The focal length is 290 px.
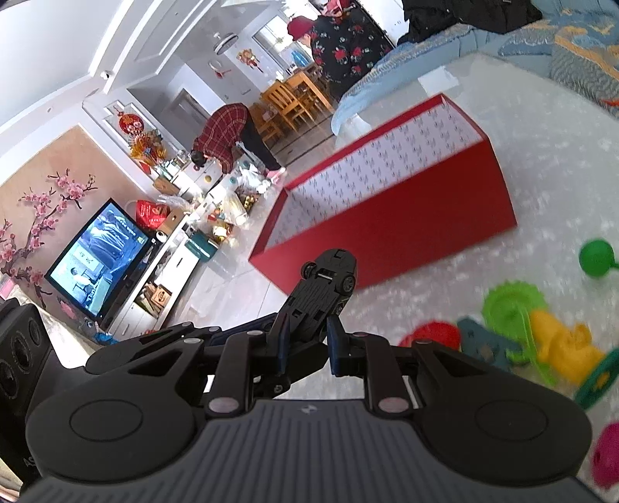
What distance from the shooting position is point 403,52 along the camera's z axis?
1230 mm

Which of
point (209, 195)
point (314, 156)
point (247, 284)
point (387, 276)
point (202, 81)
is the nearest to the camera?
point (387, 276)

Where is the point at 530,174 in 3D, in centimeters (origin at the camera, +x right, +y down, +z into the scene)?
(27.2, -9.7, 27.1)

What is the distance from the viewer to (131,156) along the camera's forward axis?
104.17 inches

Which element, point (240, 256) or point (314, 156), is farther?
point (314, 156)

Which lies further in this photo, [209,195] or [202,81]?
[202,81]

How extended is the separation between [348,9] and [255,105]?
10.153ft

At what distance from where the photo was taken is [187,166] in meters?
2.86

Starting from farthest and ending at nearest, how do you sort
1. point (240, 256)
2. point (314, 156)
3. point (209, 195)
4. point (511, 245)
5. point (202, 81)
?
point (202, 81) > point (209, 195) > point (314, 156) > point (240, 256) > point (511, 245)

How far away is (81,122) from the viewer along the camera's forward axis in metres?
2.21

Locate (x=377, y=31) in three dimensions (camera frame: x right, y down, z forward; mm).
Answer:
(442, -1464, 1461)

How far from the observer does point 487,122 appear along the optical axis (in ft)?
1.32

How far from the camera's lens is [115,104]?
261.5 cm

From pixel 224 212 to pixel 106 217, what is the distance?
1151 millimetres

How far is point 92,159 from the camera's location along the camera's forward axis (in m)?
2.31

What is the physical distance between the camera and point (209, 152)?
2.65 metres

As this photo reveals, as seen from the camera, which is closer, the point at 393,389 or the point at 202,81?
the point at 393,389

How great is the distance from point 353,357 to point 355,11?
2315 mm

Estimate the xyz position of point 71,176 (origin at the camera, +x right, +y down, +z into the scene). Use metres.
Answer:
(-2.409, -0.766, 2.087)

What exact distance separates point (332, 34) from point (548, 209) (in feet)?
5.92

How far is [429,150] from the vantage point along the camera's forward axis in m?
0.39

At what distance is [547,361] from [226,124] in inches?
116.26

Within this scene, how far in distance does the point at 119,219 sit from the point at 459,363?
2785 mm
